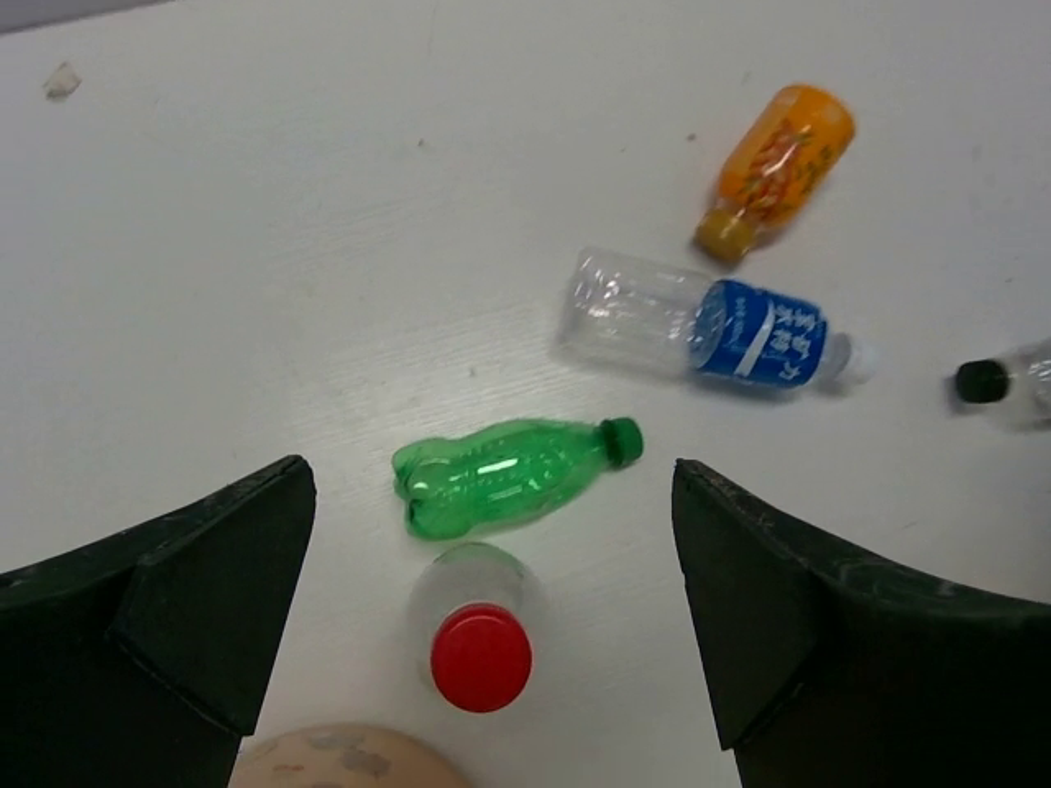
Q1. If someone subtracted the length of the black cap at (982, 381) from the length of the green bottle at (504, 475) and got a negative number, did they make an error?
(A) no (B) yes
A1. B

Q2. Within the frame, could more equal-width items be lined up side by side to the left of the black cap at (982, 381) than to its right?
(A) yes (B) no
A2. A

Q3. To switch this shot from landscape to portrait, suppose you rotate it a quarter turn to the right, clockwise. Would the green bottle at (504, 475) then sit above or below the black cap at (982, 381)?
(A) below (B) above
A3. B

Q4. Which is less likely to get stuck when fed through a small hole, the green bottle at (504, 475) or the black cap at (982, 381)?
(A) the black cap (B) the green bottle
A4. A

